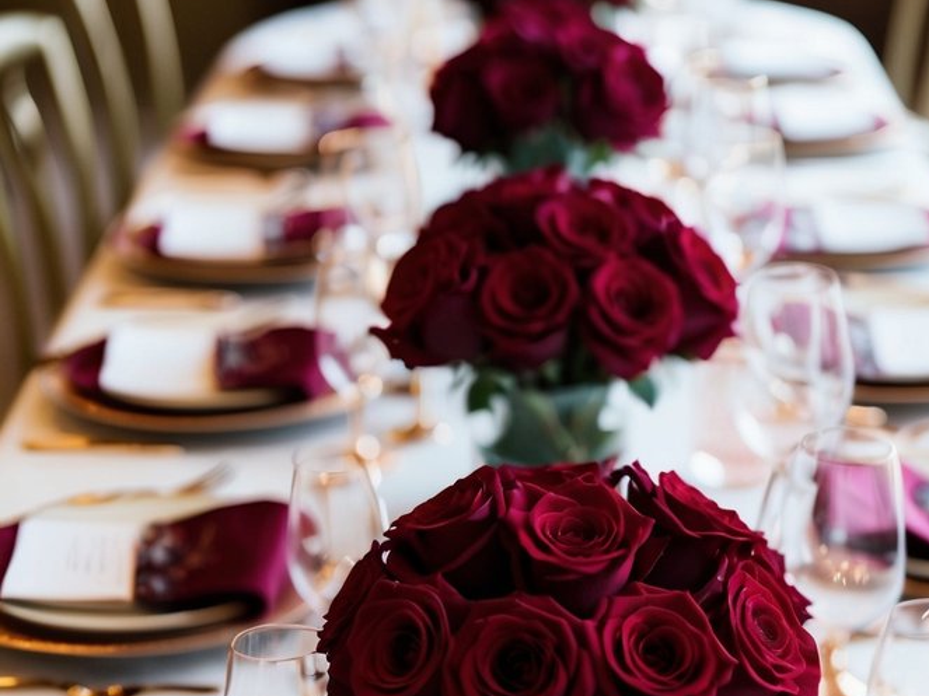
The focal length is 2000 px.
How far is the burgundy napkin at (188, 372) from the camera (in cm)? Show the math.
Edges: (64, 369), (345, 369)
Physical size ≈ 29.0 cm
Apparent size = 345 − 64 = 281 px
Distance = focal length × physical size / apparent size = 2000 × 29.0 / 281 = 206.4 cm
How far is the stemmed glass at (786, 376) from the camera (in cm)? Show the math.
Edges: (784, 264), (773, 466)
Physical size ≈ 17.3 cm
Apparent size = √((784 − 773)² + (466 − 264)²) = 202 px
Distance = focal length × physical size / apparent size = 2000 × 17.3 / 202 = 171.3 cm
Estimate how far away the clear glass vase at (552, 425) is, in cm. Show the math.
Edges: (487, 445), (622, 445)
Physical size ≈ 11.8 cm
Apparent size = 622 − 487 = 135 px
Distance = focal length × physical size / apparent size = 2000 × 11.8 / 135 = 174.8 cm
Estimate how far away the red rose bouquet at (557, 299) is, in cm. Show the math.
Edges: (702, 237), (487, 459)
Physical size ≈ 24.5 cm
Apparent size = √((702 − 487)² + (459 − 237)²) = 309 px
Distance = focal length × physical size / apparent size = 2000 × 24.5 / 309 = 158.6 cm
